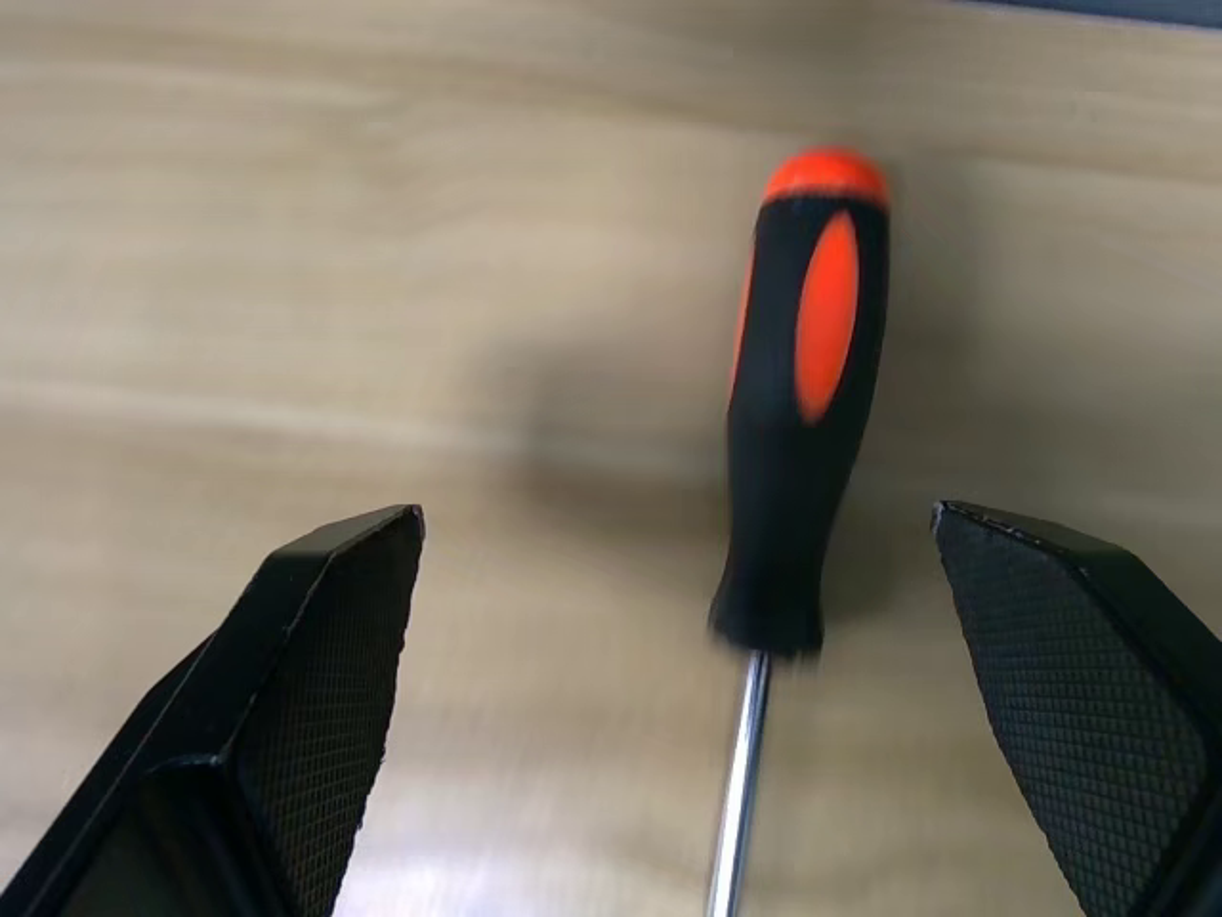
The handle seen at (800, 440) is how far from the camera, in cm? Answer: 12.3
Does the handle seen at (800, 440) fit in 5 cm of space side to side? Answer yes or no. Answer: Yes.
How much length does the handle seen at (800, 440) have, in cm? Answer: 8.8
